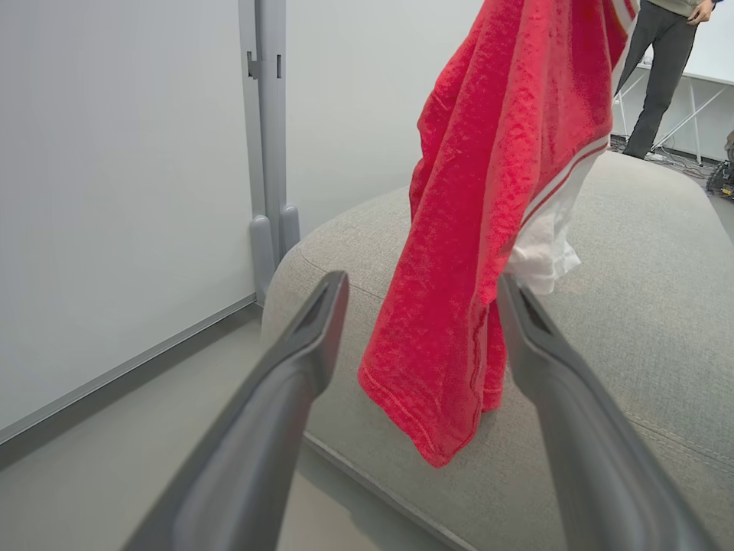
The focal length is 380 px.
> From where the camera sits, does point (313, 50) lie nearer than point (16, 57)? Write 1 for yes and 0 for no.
0
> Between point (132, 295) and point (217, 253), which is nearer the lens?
Point (132, 295)
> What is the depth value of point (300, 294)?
16.2 inches
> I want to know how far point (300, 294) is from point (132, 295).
12.3 inches
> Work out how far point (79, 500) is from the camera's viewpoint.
19.9 inches
